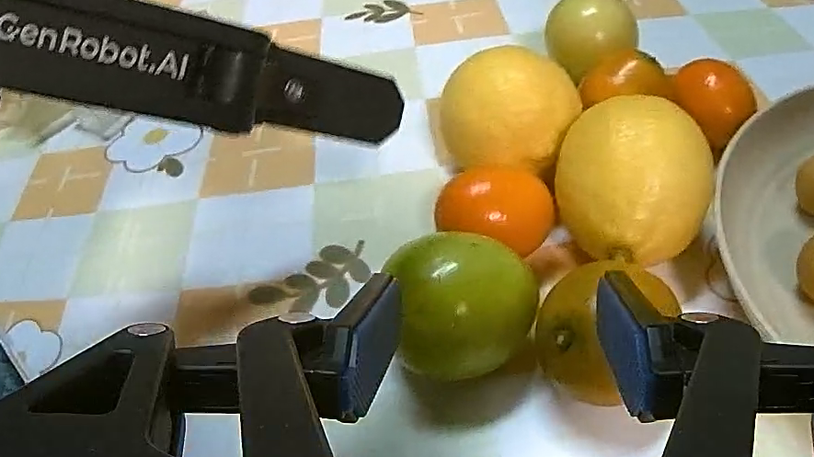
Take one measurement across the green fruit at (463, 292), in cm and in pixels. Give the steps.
True size ≈ 4.5 cm
Edges: (453, 231), (478, 376)
Size in the image = sqrt((478 - 453)^2 + (376 - 231)^2) = 147 px
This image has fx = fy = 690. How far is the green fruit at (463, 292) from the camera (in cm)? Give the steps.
Distance from the camera = focal length * true size / size in the image = 690 * 4.5 / 147 = 21.1 cm
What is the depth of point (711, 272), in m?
0.242
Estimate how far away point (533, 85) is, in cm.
26.3
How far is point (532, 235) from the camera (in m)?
0.238
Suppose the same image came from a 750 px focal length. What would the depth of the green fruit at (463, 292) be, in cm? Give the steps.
Distance from the camera = focal length * true size / size in the image = 750 * 4.5 / 147 = 23.0 cm
